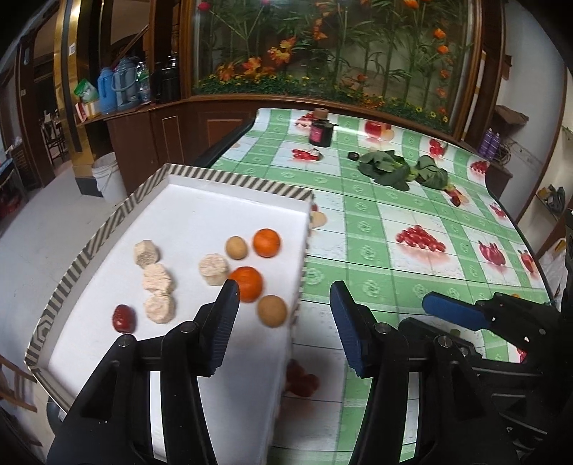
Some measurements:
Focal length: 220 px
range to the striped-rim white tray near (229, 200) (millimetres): 304
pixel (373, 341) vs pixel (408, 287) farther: pixel (408, 287)
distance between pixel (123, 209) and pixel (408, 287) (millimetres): 359
